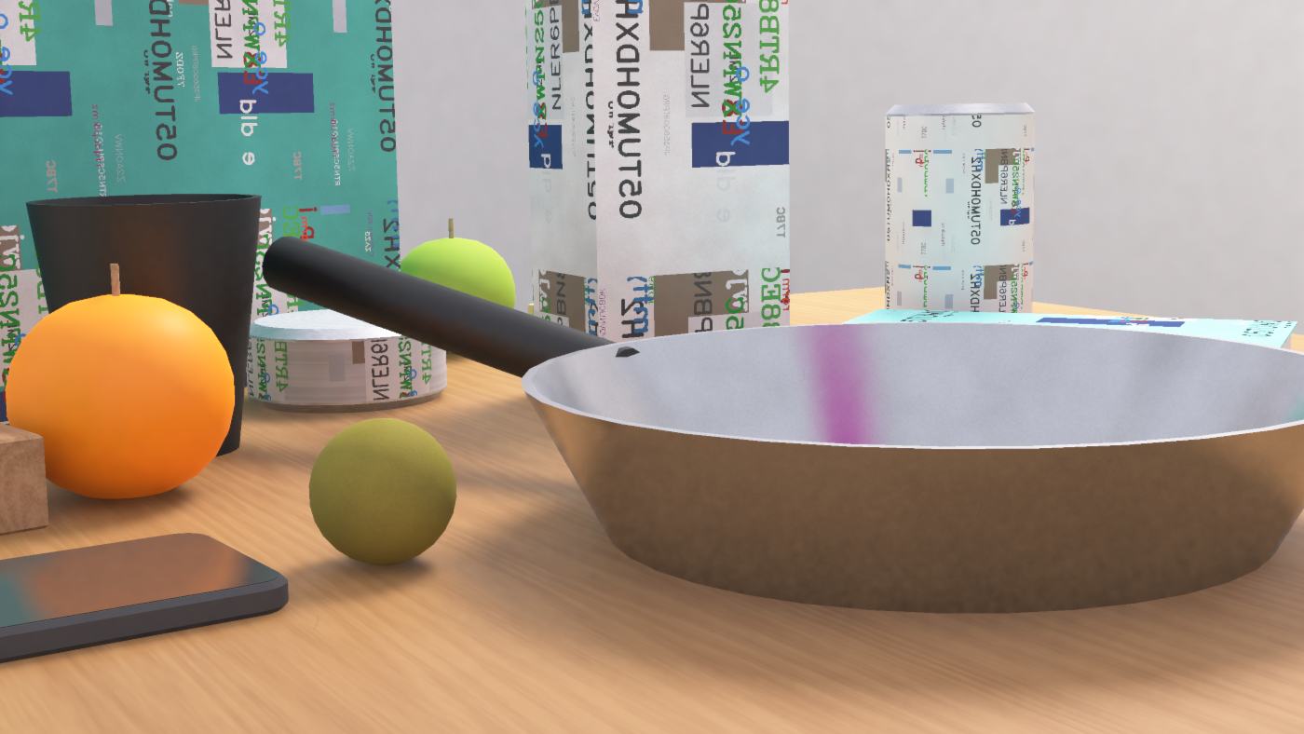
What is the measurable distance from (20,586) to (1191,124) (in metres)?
3.12

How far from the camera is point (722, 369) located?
0.61m

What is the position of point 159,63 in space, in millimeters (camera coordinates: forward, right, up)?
(757, -210, 129)

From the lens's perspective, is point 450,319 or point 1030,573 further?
point 450,319

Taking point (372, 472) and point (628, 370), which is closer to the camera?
point (372, 472)

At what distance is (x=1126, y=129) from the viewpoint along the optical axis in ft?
11.11

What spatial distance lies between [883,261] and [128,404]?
3.34m

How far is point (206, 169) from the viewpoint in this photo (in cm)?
78.0

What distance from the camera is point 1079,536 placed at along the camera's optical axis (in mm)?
416

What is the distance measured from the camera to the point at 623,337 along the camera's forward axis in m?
0.72

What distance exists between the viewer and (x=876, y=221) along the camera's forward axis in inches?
150.05

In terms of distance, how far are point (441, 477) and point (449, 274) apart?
414 mm

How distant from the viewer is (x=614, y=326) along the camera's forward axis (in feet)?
2.35

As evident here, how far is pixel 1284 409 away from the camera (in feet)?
1.74

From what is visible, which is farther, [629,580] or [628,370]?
[628,370]

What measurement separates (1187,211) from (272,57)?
278.2 cm

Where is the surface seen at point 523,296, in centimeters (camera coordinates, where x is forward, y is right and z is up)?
(460.4, -33.2, 18.2)
